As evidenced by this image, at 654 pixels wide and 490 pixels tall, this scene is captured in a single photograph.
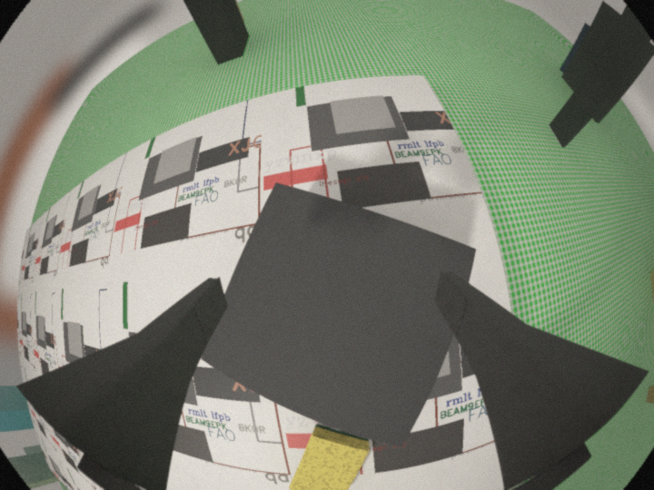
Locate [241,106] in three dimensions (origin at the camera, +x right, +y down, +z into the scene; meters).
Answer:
(-0.137, -0.221, 0.320)

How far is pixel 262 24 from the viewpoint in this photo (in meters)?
1.584

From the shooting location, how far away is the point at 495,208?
0.850 meters

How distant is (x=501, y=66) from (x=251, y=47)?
2.011m

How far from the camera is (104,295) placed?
264mm

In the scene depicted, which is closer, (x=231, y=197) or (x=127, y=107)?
(x=231, y=197)

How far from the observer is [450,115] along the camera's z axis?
1.005 metres

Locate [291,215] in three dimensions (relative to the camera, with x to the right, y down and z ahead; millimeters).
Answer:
(-27, -22, 178)

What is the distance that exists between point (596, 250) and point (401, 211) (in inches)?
58.06

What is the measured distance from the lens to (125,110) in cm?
153.8

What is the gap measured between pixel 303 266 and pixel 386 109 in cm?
25.1

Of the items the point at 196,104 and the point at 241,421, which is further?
the point at 196,104

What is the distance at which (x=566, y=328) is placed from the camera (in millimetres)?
653

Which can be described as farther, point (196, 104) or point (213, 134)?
point (196, 104)

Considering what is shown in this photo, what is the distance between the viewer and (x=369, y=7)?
4.921 feet

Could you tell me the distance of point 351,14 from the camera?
1457mm

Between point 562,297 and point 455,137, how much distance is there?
1.079 m
